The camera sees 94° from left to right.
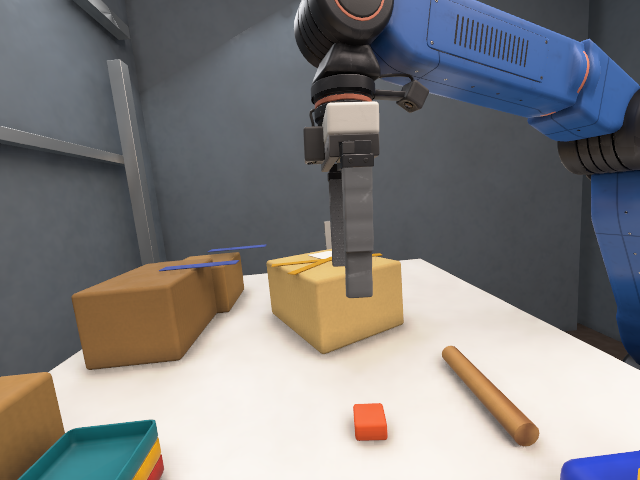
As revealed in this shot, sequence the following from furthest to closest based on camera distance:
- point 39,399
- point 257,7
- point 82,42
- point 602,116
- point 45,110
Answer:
point 257,7 → point 82,42 → point 45,110 → point 602,116 → point 39,399

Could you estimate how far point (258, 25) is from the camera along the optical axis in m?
1.695

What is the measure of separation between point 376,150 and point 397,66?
0.136 metres

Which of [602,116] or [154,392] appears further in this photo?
[154,392]

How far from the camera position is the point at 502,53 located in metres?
0.343

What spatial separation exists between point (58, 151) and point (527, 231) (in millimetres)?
2467

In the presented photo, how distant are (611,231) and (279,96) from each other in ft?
5.477

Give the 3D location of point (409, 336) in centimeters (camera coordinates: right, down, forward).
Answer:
(18.7, 20.2, 61.9)

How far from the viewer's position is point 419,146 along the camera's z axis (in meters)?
1.834

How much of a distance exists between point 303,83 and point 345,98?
165.8cm

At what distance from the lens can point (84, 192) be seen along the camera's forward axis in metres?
1.209

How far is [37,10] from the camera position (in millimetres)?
1062

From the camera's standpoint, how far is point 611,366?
46.7 cm

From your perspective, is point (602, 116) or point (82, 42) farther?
point (82, 42)

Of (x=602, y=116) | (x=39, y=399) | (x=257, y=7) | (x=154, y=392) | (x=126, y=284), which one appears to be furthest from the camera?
(x=257, y=7)

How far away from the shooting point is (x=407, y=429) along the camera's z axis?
0.378 metres

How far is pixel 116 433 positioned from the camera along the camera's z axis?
340 mm

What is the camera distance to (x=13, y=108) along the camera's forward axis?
938 mm

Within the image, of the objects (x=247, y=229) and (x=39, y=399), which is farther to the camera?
(x=247, y=229)

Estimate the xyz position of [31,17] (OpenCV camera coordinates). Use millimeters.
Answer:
(-1010, -779, 1035)

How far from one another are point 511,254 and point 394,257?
787mm

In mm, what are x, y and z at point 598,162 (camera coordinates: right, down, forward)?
(442, -123, 470)

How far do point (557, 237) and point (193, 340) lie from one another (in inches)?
89.82
